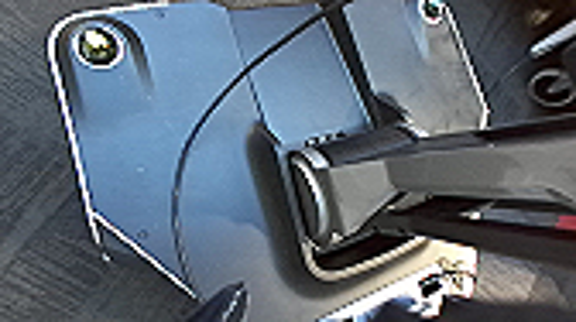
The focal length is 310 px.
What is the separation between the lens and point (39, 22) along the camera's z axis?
0.641 m

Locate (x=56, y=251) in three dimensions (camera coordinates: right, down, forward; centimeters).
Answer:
(-48.4, 17.5, 65.0)

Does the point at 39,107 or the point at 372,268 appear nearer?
the point at 372,268

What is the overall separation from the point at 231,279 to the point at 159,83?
0.824 feet

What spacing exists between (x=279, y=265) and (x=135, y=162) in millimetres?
214

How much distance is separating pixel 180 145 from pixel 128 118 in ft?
0.215

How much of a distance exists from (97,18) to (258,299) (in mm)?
382

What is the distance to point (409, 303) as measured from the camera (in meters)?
0.443

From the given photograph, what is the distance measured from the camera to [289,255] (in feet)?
1.292

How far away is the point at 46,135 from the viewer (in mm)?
638

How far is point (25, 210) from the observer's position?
63.2cm

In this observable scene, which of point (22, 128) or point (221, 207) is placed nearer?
point (221, 207)

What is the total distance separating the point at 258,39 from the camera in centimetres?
43.0

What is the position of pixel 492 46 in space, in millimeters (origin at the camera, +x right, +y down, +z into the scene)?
(738, -438, 1085)

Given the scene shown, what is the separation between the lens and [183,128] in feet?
1.229

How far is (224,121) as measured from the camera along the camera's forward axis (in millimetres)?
387

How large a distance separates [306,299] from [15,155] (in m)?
0.649

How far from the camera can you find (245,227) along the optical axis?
380 millimetres

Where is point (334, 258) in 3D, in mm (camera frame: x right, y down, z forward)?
(68, 120, 414)

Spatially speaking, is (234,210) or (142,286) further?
(142,286)

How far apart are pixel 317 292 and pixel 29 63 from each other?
0.725 metres
